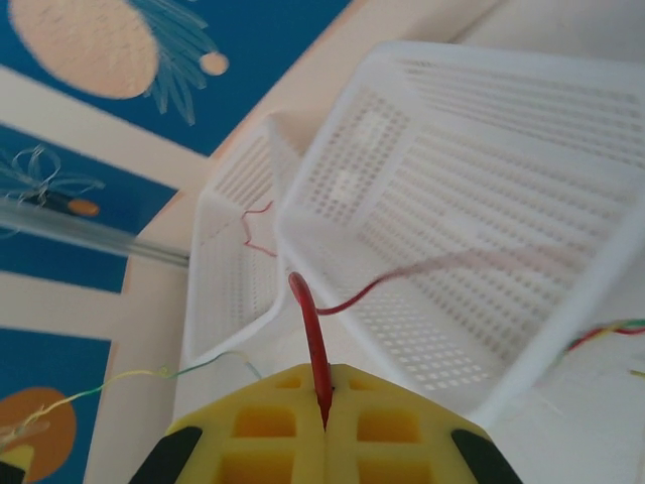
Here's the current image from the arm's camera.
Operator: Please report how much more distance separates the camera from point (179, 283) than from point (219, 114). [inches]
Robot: 15.9 inches
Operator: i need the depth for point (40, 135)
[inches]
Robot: 26.0 inches
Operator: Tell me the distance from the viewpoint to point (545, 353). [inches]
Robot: 9.1 inches
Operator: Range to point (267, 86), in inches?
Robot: 23.2 inches
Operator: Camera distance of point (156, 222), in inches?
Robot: 36.1 inches
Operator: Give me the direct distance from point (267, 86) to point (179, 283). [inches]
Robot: 25.0 inches
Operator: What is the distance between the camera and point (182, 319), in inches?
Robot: 39.5 inches
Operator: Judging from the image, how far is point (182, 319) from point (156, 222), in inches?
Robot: 10.2 inches
